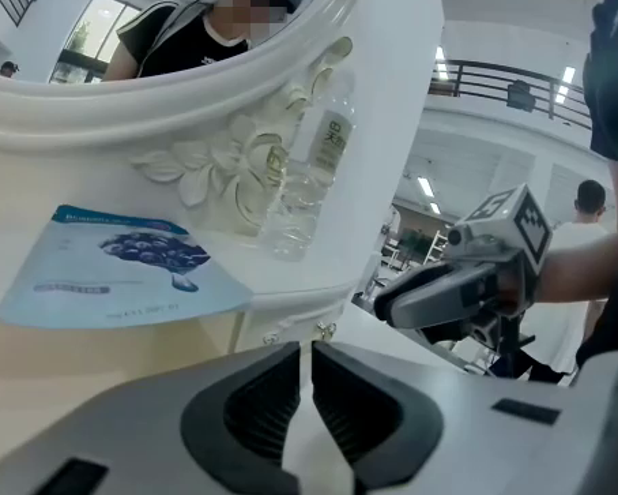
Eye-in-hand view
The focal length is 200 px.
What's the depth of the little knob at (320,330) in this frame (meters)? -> 0.213 m
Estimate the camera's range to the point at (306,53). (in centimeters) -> 19.5 cm
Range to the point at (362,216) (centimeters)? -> 60.1 cm
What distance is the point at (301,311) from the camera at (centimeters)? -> 17.7 cm
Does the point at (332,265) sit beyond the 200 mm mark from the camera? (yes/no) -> Yes
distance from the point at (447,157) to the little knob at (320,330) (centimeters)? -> 382.9 cm
